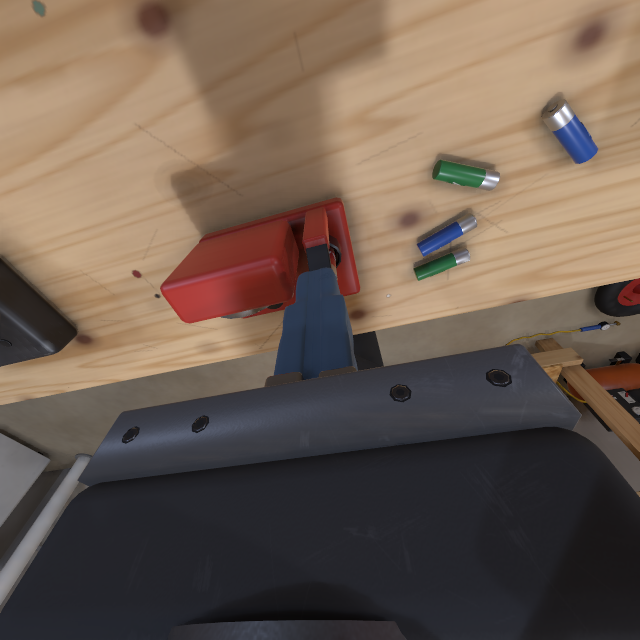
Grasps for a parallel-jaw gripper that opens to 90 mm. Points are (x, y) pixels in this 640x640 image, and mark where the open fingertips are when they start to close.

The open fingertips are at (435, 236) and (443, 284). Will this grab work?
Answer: No

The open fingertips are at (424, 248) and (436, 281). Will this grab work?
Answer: No

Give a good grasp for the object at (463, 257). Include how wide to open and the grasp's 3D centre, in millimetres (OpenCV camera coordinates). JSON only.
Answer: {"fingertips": [[406, 288], [478, 232]], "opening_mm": 79, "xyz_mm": [116, -56, 263]}

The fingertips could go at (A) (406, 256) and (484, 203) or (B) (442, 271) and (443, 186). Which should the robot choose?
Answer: A

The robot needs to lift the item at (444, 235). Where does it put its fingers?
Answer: [[400, 251], [490, 212]]

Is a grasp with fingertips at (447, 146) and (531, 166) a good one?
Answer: No

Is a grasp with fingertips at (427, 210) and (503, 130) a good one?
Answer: Yes

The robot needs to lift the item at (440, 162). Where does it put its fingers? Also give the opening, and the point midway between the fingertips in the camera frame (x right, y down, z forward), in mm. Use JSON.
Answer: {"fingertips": [[453, 198], [475, 147]], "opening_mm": 37, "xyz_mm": [115, -116, 216]}

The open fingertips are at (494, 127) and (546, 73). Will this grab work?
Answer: No

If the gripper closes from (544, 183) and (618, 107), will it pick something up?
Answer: Yes

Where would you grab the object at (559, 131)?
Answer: [[541, 156], [593, 105]]

